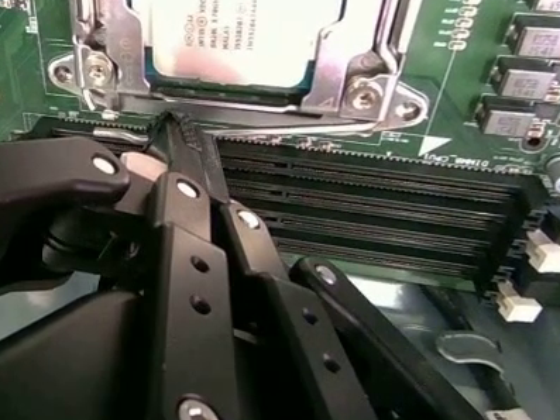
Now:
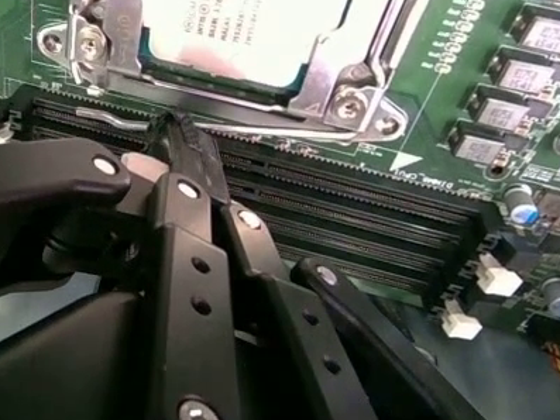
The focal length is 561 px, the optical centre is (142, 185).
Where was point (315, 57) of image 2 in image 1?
[320, 52]
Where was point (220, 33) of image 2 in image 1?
[221, 42]
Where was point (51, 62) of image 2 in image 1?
[64, 92]
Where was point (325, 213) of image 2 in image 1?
[357, 207]
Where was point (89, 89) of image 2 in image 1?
[104, 113]
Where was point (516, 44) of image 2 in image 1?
[530, 9]
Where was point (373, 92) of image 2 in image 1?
[386, 79]
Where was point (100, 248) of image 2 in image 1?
moved
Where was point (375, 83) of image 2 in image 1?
[387, 70]
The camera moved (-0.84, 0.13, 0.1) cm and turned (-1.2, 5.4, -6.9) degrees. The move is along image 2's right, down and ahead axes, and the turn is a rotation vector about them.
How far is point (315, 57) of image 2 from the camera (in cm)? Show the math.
Match in image 1: (320, 52)
Lens distortion: small
Without the rotation = (320, 52) rotated by (1.2, -5.4, 6.9) degrees = (279, 62)
Parallax in x = 279 - 315 = -36 px
Pixels from centre = 279 - 142 = 137 px
Depth = (focal length * move right - pixels from centre * move ahead) / parallax = (561 * (-0.84) - 137 * 0.1) / (-36) = (-471.24 - 13.7) / (-36) = -484.94 / (-36) = 13.5 cm
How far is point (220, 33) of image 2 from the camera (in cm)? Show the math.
Match in image 1: (221, 42)
Lens distortion: small
Without the rotation = (221, 42) rotated by (1.2, -5.4, 6.9) degrees = (185, 38)
Parallax in x = 185 - 220 = -35 px
Pixels from centre = 185 - 142 = 43 px
Depth = (focal length * move right - pixels from centre * move ahead) / parallax = (561 * (-0.84) - 43 * 0.1) / (-35) = (-471.24 - 4.3) / (-35) = -475.54 / (-35) = 13.6 cm
